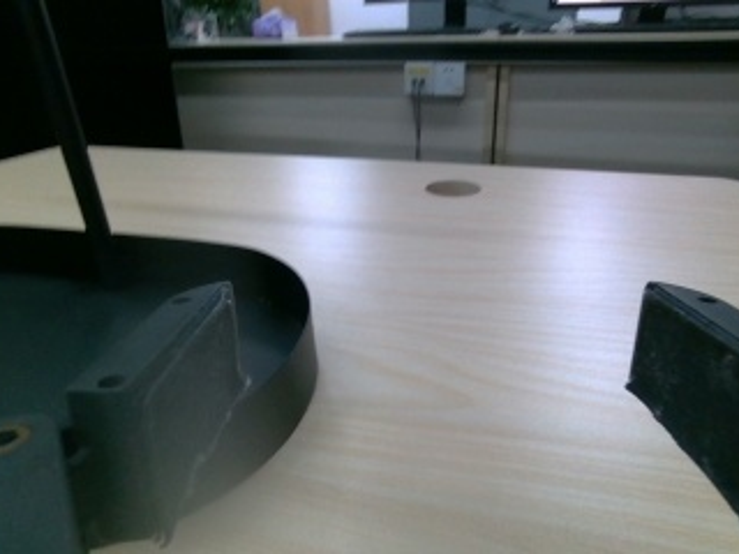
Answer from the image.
What's the depth to the spot at pixel (719, 84)? A rough figure will do.
=> The distance between the lens and the spot at pixel (719, 84) is 112 cm.
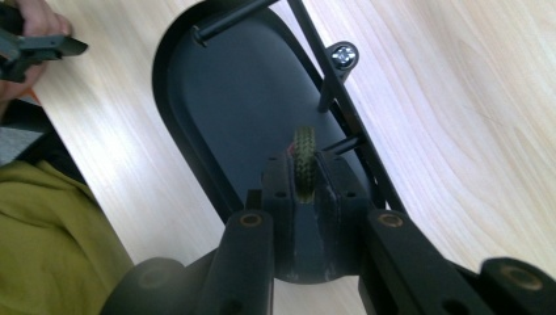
What's the depth to the spot at pixel (196, 155)? A rough figure will do.
=> The distance between the lens and the spot at pixel (196, 155) is 31 cm.
